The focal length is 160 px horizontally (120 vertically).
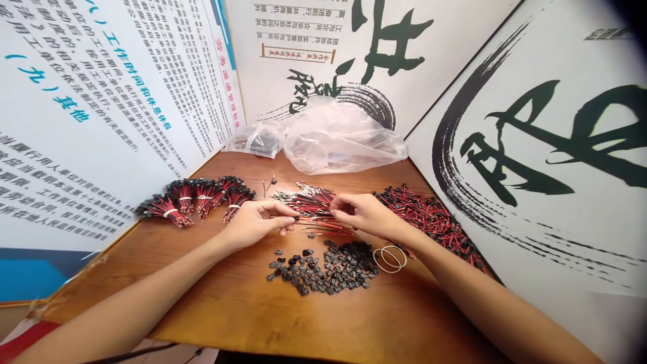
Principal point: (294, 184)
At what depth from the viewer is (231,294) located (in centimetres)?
23.5

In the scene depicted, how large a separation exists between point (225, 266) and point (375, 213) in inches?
10.32

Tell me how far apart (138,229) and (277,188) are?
28.2 centimetres

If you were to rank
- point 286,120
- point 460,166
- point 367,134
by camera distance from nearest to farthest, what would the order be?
point 460,166 → point 367,134 → point 286,120

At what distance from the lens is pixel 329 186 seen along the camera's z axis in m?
0.42

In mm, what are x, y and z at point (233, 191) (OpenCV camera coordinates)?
(-121, 18, 322)

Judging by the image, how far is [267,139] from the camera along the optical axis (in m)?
0.51

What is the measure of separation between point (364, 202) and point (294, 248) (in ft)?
0.53

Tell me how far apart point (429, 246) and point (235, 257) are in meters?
0.29

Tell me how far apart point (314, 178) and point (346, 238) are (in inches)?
8.23

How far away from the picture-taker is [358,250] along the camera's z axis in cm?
29.2

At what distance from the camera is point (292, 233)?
1.021 feet

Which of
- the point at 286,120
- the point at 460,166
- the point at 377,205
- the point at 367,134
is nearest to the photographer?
the point at 377,205

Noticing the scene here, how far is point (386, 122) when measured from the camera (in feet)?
1.84

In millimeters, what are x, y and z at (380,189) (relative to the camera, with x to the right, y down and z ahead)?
(223, 17, 428)

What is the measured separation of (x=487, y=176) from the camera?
324 mm

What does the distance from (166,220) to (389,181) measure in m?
0.55

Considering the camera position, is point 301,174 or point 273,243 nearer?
point 273,243

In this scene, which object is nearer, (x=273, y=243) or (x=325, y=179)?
(x=273, y=243)

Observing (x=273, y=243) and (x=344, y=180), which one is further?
(x=344, y=180)

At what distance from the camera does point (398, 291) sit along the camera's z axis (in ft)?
0.83

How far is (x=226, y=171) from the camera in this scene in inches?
17.10

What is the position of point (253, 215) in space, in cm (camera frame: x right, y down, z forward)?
(-5.9, 6.0, 23.1)
